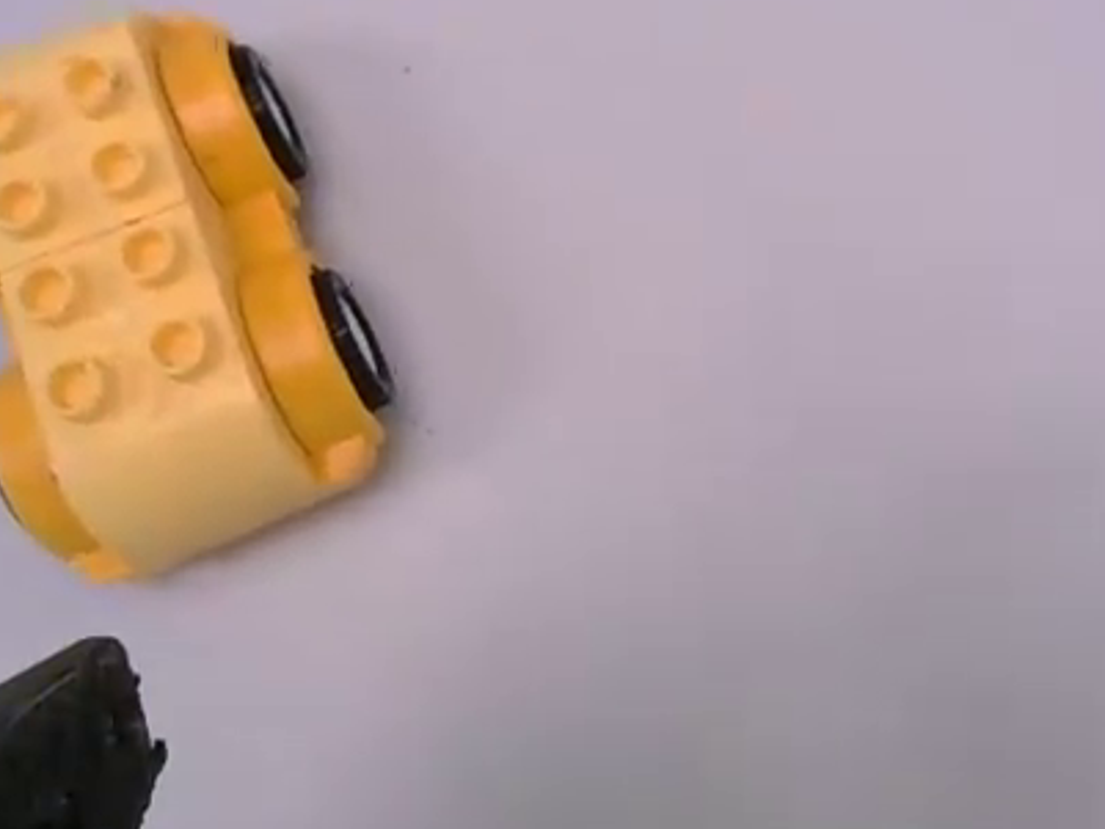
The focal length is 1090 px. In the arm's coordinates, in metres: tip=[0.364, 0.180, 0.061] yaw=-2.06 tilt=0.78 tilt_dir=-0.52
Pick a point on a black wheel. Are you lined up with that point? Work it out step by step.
Black wheel: pixel (348, 329)
Spot straight below the gripper: (656, 679)
Gap right in the picture ≈ -0.051 m
Gap up in the picture ≈ 0.055 m
Picture right, in the arm's axes = (cos(yaw), sin(yaw)) = (cos(-2.06), sin(-2.06)) = (-0.470, -0.883)
Picture up, in the arm's axes = (-sin(yaw), cos(yaw)) = (0.883, -0.470)
Move = gap right · picture right + gap up · picture up = -0.051 · (-0.470, -0.883) + 0.055 · (0.883, -0.470) = (0.073, 0.019) m
Target = tip + move = (0.364, 0.180) + (0.073, 0.019) = (0.437, 0.199) m
Distance to move = √(0.073² + 0.019²) = 0.075 m
Lined up (within 0.02 m)? 0.075 ≥ 0.02, so no
